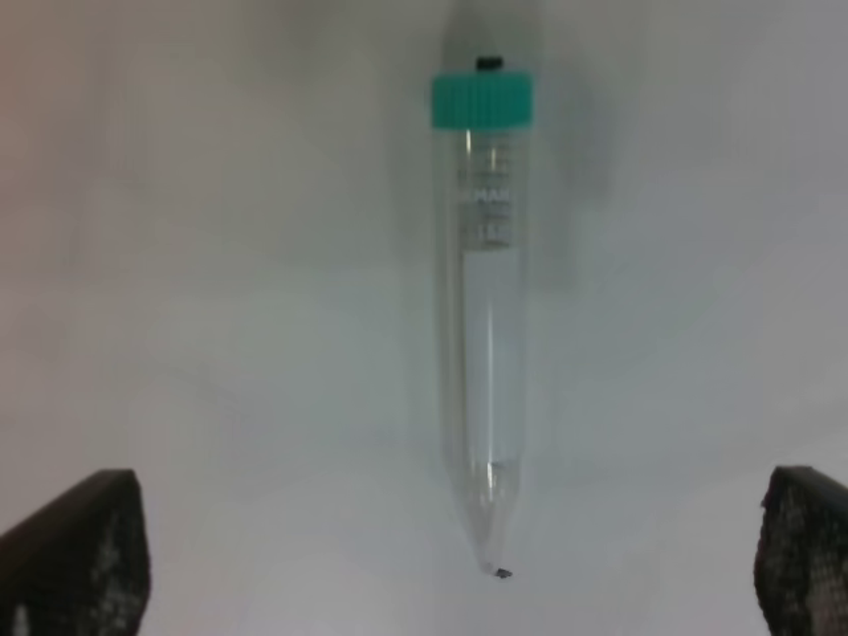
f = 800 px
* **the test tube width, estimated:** 2.2 cm.
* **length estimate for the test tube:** 13.0 cm.
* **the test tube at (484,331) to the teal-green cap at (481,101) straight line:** 5.6 cm.
